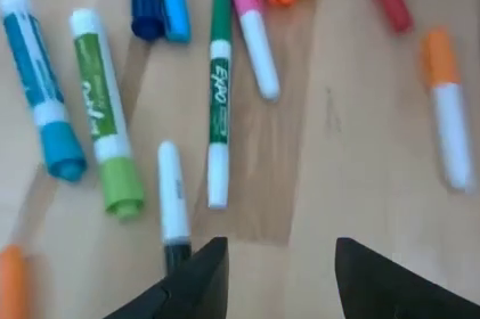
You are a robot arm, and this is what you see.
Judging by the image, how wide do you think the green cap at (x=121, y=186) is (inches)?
Roughly 0.6 in

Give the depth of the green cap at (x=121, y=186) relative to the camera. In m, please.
Roughly 0.165 m

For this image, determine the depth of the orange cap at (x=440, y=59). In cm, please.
Roughly 18.1 cm

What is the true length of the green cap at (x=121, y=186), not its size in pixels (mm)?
Roughly 28 mm

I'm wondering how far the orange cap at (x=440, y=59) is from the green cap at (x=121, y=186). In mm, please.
Roughly 165 mm

